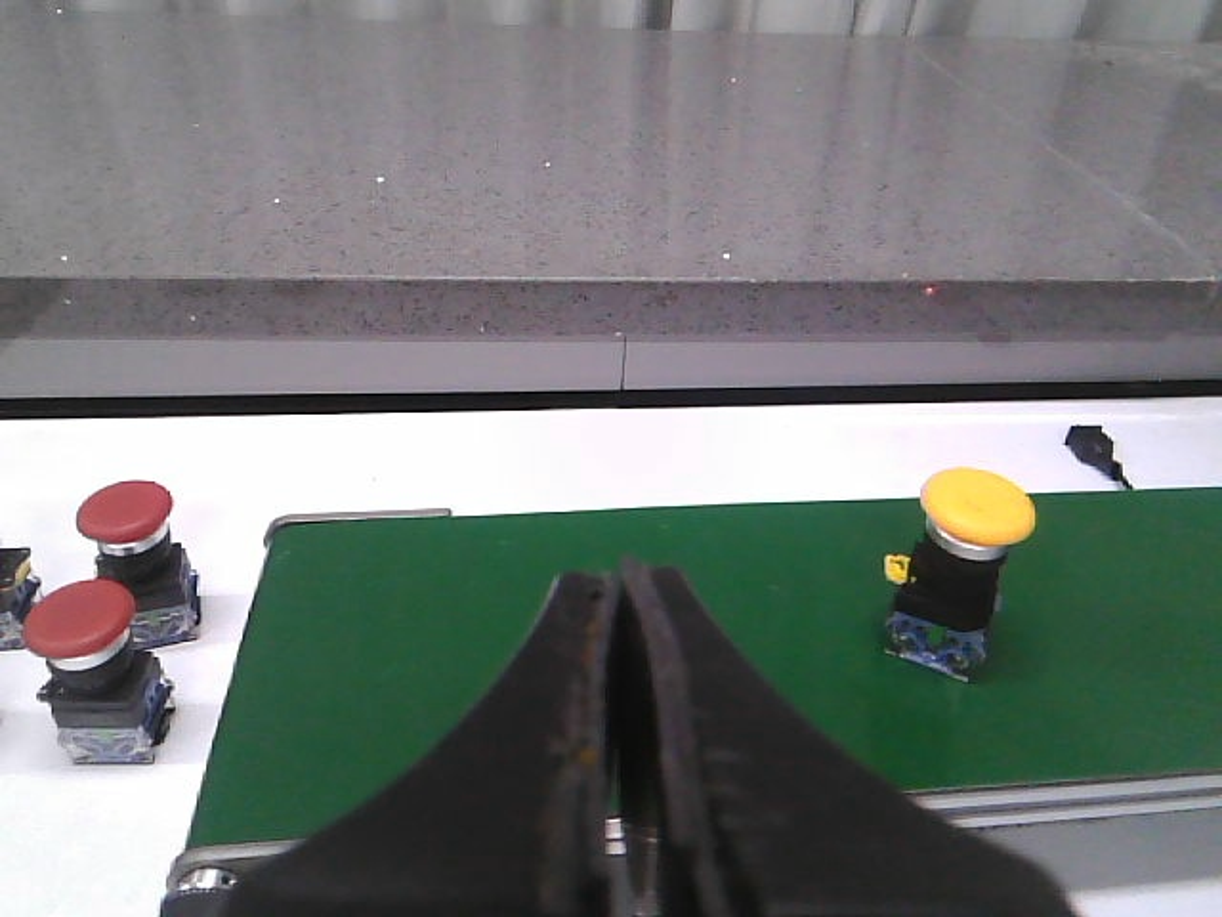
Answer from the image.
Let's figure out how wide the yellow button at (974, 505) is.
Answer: Best guess: 38 mm.
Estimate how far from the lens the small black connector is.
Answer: Approximately 590 mm.
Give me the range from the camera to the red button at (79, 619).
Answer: Approximately 355 mm.
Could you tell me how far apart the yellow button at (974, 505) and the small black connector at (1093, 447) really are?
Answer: Looks like 305 mm.
